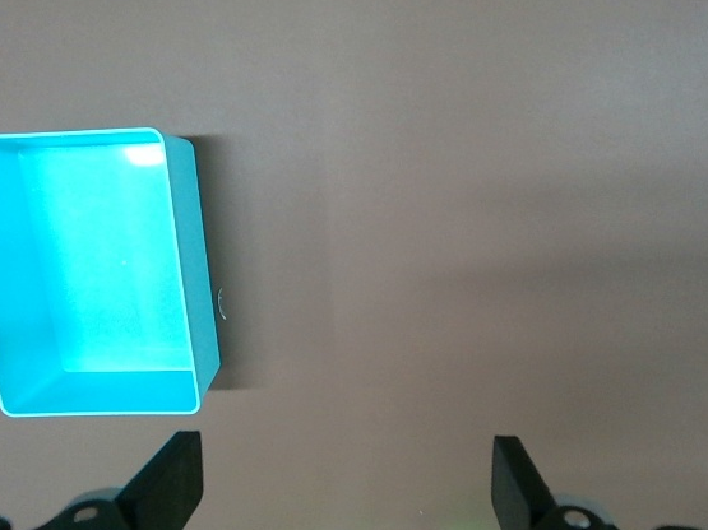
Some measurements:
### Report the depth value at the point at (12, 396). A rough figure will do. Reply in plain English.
The point at (12, 396) sits 62 centimeters from the camera.

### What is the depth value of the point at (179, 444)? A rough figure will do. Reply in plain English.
Relative to the camera, the point at (179, 444) sits at a depth of 14 centimeters.

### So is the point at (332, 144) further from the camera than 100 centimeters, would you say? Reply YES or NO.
NO

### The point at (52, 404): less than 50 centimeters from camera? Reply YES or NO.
NO

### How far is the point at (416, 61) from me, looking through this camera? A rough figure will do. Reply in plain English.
The point at (416, 61) lies at roughly 57 centimeters from the camera.

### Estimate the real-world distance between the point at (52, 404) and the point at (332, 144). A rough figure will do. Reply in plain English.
The segment joining the point at (52, 404) and the point at (332, 144) has a length of 47 centimeters.

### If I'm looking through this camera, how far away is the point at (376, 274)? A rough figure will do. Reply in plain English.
In camera coordinates, the point at (376, 274) has a depth of 63 centimeters.

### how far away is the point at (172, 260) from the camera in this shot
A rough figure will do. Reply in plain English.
Looking through the camera, the point at (172, 260) is about 65 centimeters away.

